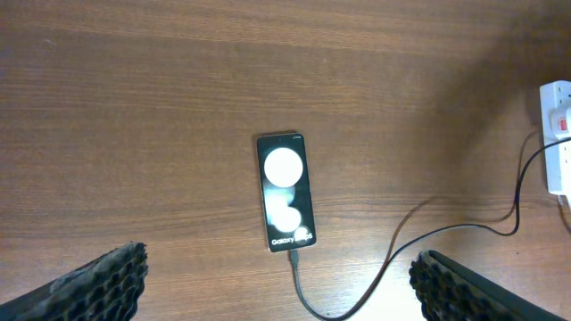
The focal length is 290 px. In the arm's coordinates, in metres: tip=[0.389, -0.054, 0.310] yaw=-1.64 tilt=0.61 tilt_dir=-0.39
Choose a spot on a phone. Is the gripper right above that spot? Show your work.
Phone: at (284, 175)
Going straight down, the gripper lands at: (236, 210)
Offset right in the picture ~ 0.067 m
Offset up in the picture ~ 0.051 m
Picture right, in the arm's axes = (cos(yaw), sin(yaw)) = (cos(-1.64), sin(-1.64)) = (-0.069, -0.998)
Picture up, in the arm's axes = (-sin(yaw), cos(yaw)) = (0.998, -0.069)
Move = offset right * picture right + offset up * picture up = 0.067 * (-0.069, -0.998) + 0.051 * (0.998, -0.069) = (0.046, -0.070) m
Target = tip + move = (0.389, -0.054) + (0.046, -0.070) = (0.435, -0.124) m
Length of the move = sqrt(0.046**2 + (-0.070)**2) = 0.084 m
Lined up (within 0.02 m)? 0.084 >= 0.02, so no
